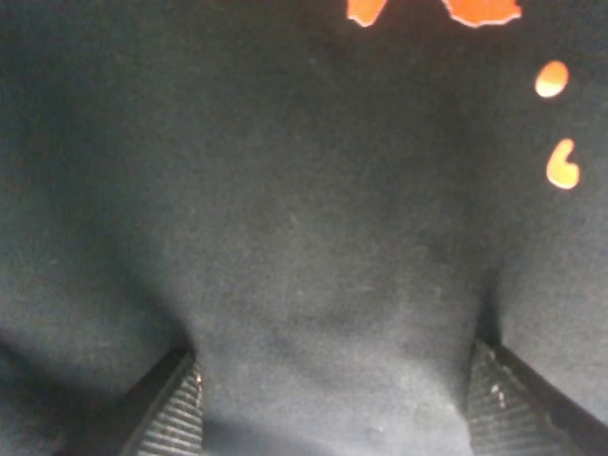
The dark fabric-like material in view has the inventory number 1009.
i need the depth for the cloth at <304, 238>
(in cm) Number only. 11.0
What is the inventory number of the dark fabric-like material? 1009
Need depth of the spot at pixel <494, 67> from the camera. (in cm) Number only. 9.4
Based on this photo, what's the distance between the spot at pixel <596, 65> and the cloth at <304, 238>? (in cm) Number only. 5.7
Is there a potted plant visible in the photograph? No, there is not.
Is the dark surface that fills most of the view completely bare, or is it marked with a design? Marked with a design
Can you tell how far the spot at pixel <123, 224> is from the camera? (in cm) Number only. 11.0
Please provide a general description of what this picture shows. The picture shows a close view of a dark, fabric-like surface with small orange markings near the top and right, and two ridged gripper fingertips at the lower edge.
